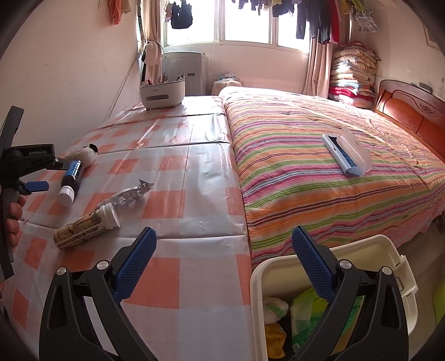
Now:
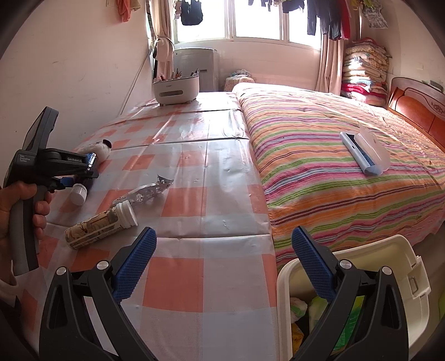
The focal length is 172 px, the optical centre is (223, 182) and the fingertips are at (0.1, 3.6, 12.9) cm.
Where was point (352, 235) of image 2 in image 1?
[334, 236]
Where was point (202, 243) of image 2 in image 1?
[179, 243]
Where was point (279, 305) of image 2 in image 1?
[252, 303]
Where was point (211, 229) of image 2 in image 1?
[188, 230]
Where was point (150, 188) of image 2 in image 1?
[132, 191]
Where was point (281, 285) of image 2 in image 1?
[254, 284]
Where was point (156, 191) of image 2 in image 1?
[138, 194]
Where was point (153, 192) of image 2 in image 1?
[135, 195]
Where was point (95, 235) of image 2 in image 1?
[81, 236]
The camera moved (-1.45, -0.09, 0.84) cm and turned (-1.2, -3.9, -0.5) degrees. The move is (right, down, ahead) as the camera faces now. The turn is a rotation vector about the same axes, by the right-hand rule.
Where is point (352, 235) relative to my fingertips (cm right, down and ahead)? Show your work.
In image 1: (334, 236)
Lens distortion: too large to triangulate
Estimated depth ≈ 22.7 cm
Right of the camera ≈ 22.7 cm
Down from the camera ≈ 9.3 cm
Offset = (right, down, depth) - fingertips = (22.7, 9.3, 22.7) - (0.1, 3.6, 12.9) = (22.6, 5.7, 9.8) cm
Is that point where the fingertips would close? no
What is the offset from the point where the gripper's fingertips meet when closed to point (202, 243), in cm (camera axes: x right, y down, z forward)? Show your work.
In image 1: (179, 243)
Lens distortion: too large to triangulate
Estimated depth ≈ 17.0 cm
Right of the camera ≈ -2.1 cm
Down from the camera ≈ 6.4 cm
Offset = (right, down, depth) - fingertips = (-2.1, 6.4, 17.0) - (0.1, 3.6, 12.9) = (-2.2, 2.8, 4.1) cm
Is that point where the fingertips would close? no
